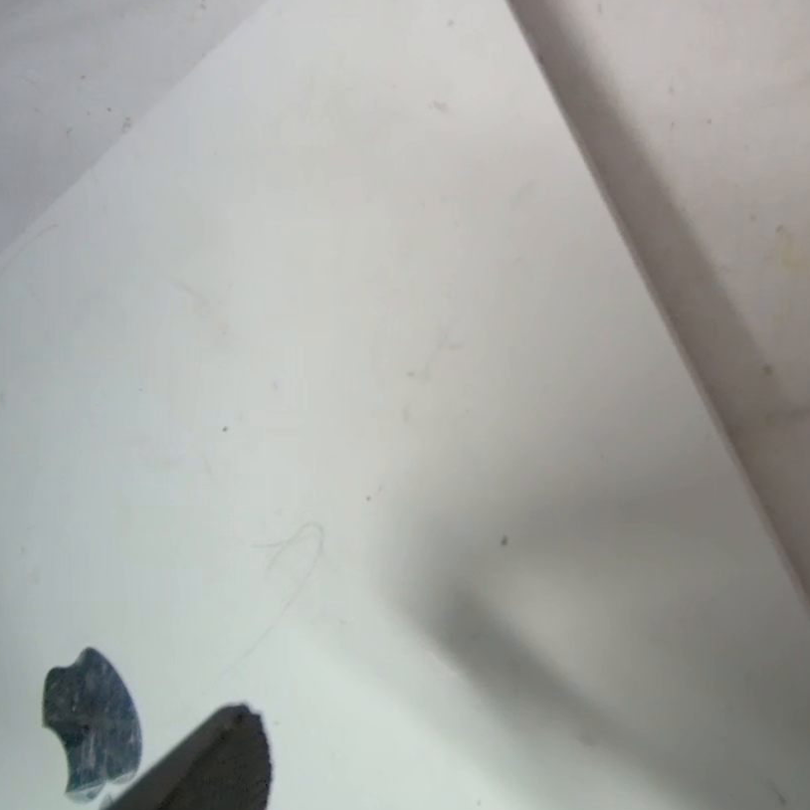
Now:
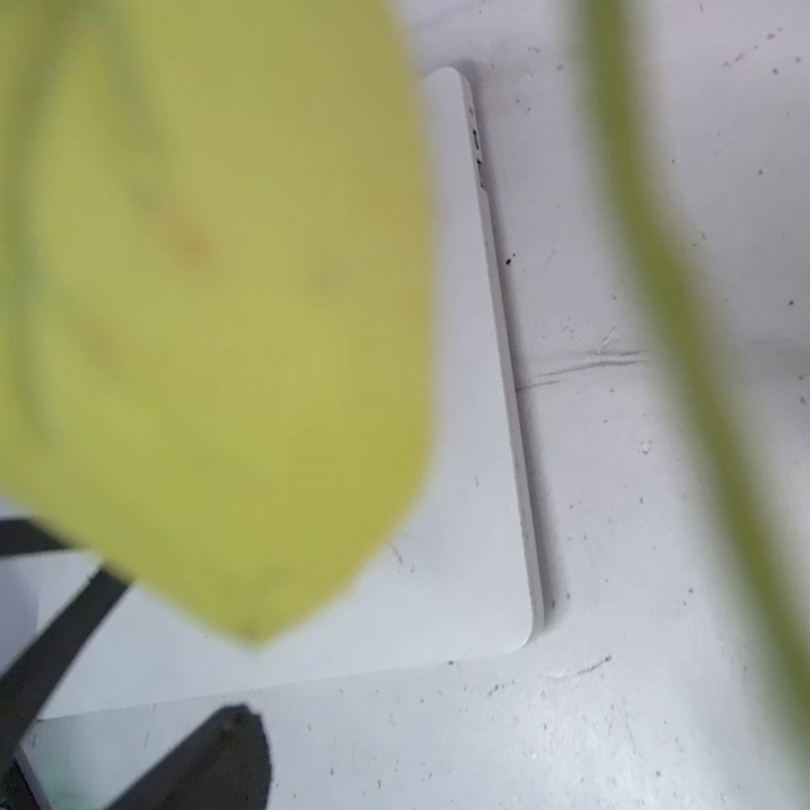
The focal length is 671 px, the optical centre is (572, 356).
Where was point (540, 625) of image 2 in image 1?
out of view
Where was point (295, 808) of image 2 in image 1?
out of view
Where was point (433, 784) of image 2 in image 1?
out of view
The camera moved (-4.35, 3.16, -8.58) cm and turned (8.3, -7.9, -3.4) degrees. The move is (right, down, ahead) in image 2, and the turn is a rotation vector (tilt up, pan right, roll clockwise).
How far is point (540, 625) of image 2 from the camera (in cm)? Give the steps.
In image 1: out of view, so can't triangulate
Depth by eye ≈ 21.8 cm
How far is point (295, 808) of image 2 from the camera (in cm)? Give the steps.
In image 1: out of view, so can't triangulate
Depth by eye ≈ 26.3 cm
